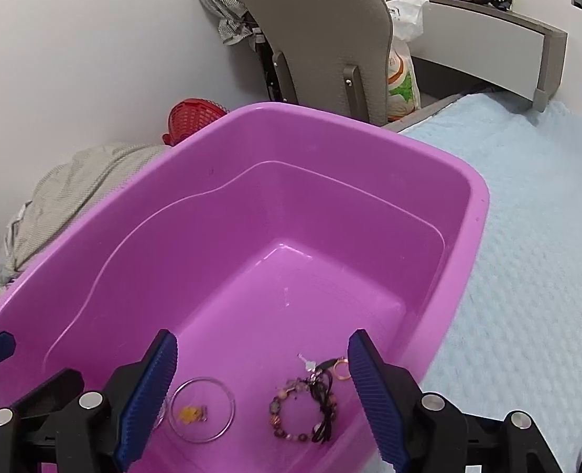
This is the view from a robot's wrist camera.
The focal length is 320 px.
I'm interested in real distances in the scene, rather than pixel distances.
Measure the straight-line distance from the point at (x=470, y=372) to the point at (x=121, y=141). Round it. -> 117 centimetres
How far is the point at (x=250, y=201) from me, looking through this camera? Round it. -> 36 centimetres
Which is further off, the small orange charm seen at (x=191, y=414) or the point at (x=144, y=38)? -> the point at (x=144, y=38)
The point at (x=121, y=141) is how far from the camera? Round it. -> 100 centimetres
